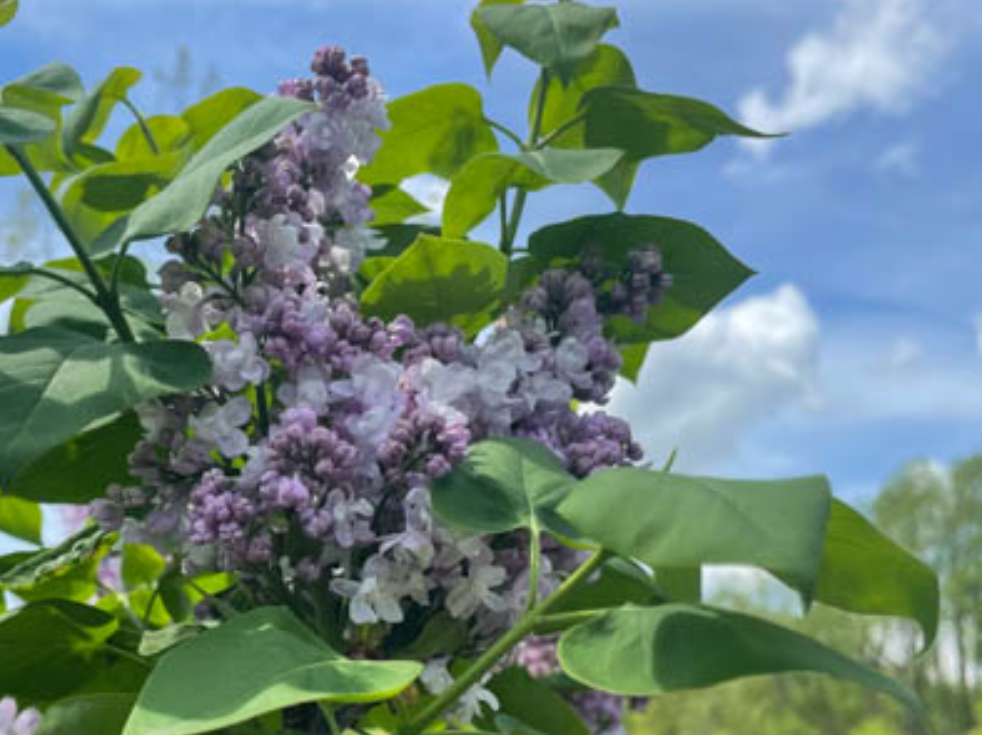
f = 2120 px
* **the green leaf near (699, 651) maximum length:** 8.7 cm
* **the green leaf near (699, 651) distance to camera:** 50.9 cm
